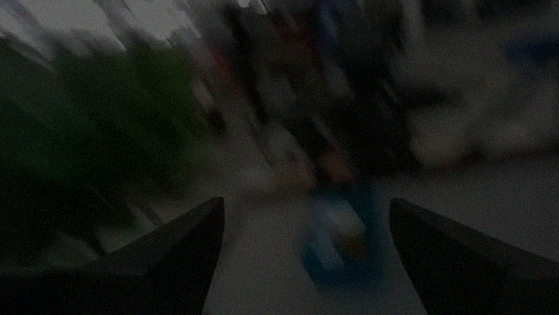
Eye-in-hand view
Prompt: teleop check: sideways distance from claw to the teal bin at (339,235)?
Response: For the fingers to line up with the teal bin at (339,235), the hand should shift 8.9 cm right.

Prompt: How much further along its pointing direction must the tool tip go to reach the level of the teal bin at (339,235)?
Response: Measured along the approach axis, the fingertips are short of the teal bin at (339,235) by 32.5 cm.

